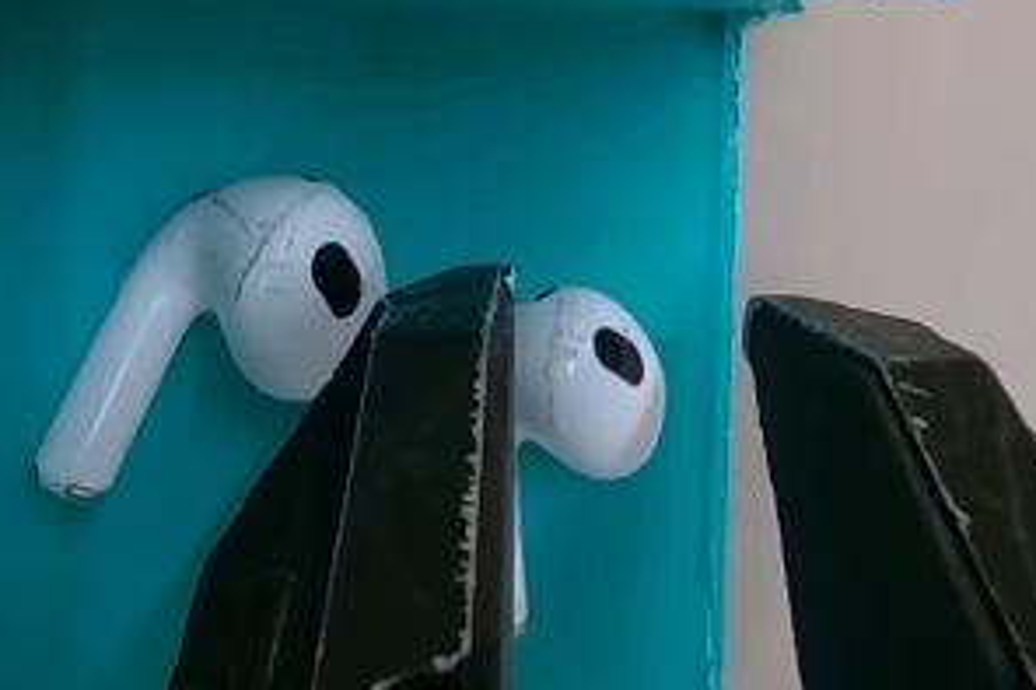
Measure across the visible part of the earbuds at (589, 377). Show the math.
True size ≈ 1.4 cm
Opposite edges: (589, 288), (589, 474)
Size in the image = 474 − 288 = 186 px
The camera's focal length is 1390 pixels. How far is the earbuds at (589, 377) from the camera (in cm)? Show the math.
Distance = focal length × true size / size in the image = 1390 × 1.4 / 186 = 10.5 cm
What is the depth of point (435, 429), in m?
0.07
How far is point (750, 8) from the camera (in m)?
0.12
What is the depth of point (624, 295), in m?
0.12
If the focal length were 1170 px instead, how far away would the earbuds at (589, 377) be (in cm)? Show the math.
Distance = focal length × true size / size in the image = 1170 × 1.4 / 186 = 8.8 cm
